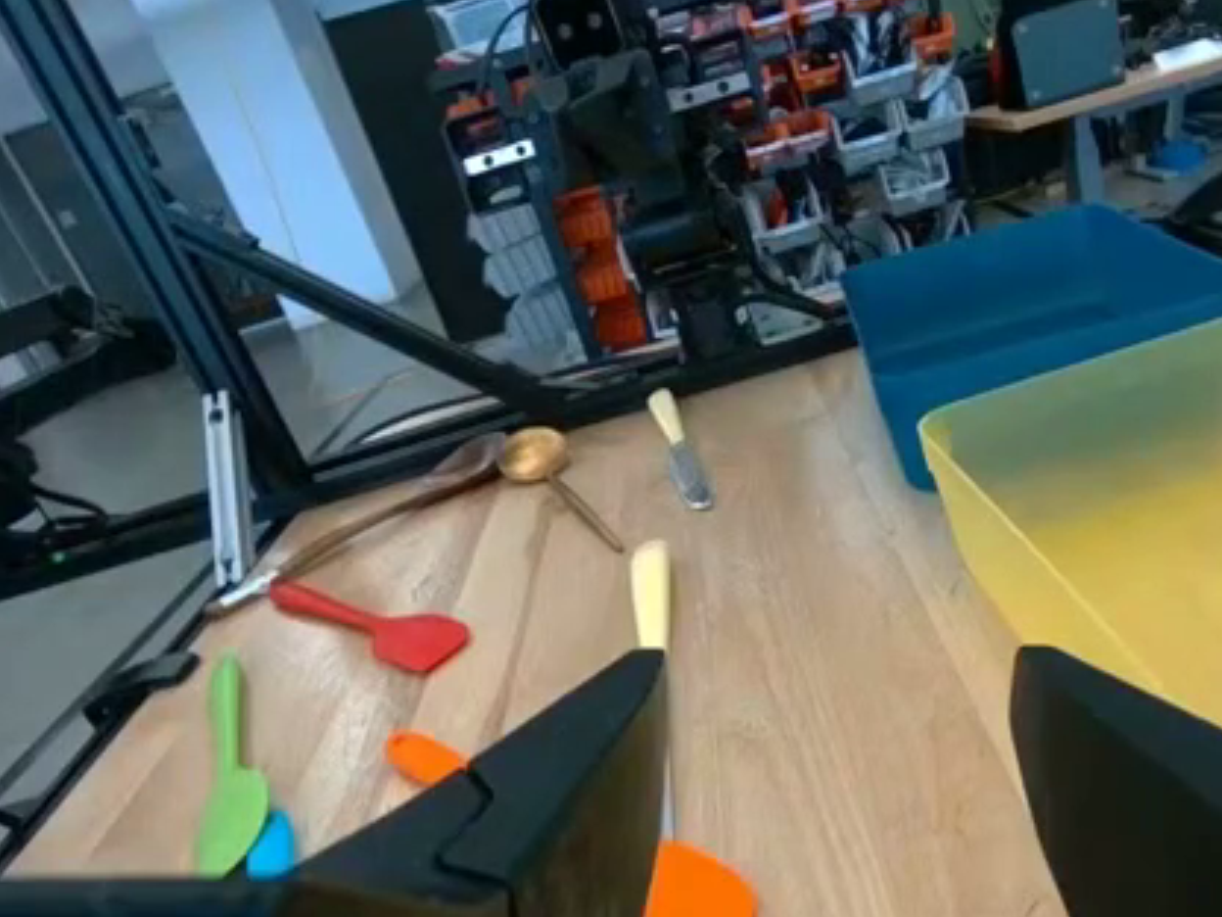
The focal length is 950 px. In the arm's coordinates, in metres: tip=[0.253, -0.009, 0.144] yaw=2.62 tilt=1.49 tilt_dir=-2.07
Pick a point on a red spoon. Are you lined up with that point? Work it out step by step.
Red spoon: pixel (418, 639)
Going straight down, the gripper lands: below the picture
Offset right in the picture ≈ -0.231 m
Offset up in the picture ≈ 0.330 m
Picture right, in the arm's axes = (cos(yaw), sin(yaw)) = (cos(2.62), sin(2.62)) = (-0.867, 0.498)
Picture up, in the arm's axes = (-sin(yaw), cos(yaw)) = (-0.498, -0.867)
Move = offset right × picture right + offset up × picture up = -0.231 × (-0.867, 0.498) + 0.330 × (-0.498, -0.867) = (0.036, -0.401) m
Target = tip + move = (0.253, -0.009) + (0.036, -0.401) = (0.289, -0.410) m
Distance to move = √(0.036² + (-0.401)²) = 0.403 m
Lined up (within 0.02 m)? 0.403 ≥ 0.02, so no
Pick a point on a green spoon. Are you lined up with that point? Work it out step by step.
Green spoon: pixel (242, 786)
Going straight down, the gripper lands: below the picture
Offset right in the picture ≈ -0.280 m
Offset up in the picture ≈ 0.228 m
Picture right, in the arm's axes = (cos(yaw), sin(yaw)) = (cos(2.62), sin(2.62)) = (-0.867, 0.498)
Picture up, in the arm's axes = (-sin(yaw), cos(yaw)) = (-0.498, -0.867)
Move = offset right × picture right + offset up × picture up = -0.280 × (-0.867, 0.498) + 0.228 × (-0.498, -0.867) = (0.129, -0.337) m
Target = tip + move = (0.253, -0.009) + (0.129, -0.337) = (0.382, -0.346) m
Distance to move = √(0.129² + (-0.337)²) = 0.361 m
Lined up (within 0.02 m)? 0.361 ≥ 0.02, so no
